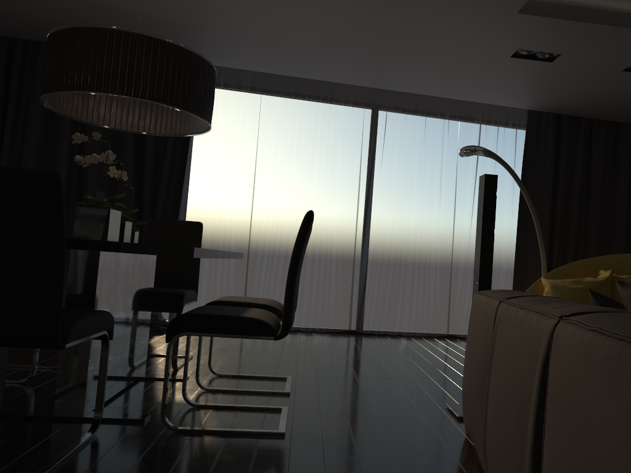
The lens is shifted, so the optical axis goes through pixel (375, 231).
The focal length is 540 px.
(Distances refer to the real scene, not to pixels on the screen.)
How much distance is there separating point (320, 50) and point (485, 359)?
336 cm

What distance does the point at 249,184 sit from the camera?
556 centimetres

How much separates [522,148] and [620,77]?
167cm

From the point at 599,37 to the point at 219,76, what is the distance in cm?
359

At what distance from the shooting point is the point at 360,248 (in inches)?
229

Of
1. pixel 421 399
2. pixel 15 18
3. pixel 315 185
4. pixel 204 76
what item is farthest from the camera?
pixel 315 185

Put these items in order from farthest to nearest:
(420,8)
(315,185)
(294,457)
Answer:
1. (315,185)
2. (420,8)
3. (294,457)

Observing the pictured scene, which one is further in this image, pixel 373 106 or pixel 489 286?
pixel 373 106

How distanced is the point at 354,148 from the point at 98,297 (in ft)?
12.4

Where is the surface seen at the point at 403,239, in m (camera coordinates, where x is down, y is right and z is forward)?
(0.09, 0.31, 5.88)

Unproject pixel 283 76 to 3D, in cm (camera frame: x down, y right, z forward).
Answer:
(-162, -96, 567)

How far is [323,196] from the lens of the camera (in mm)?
5747

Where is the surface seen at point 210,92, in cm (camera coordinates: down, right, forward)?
(-71, -85, 280)

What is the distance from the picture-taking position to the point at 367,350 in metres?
4.73

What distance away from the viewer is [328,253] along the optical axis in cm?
569

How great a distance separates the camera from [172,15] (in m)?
4.07

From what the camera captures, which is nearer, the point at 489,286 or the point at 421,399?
the point at 489,286

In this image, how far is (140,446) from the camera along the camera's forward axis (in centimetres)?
204

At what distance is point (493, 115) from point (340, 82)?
1904 mm

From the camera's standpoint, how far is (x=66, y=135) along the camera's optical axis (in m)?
4.95

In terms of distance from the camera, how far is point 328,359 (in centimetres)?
414

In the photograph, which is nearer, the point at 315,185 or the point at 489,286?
the point at 489,286

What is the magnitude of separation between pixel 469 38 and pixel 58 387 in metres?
3.46
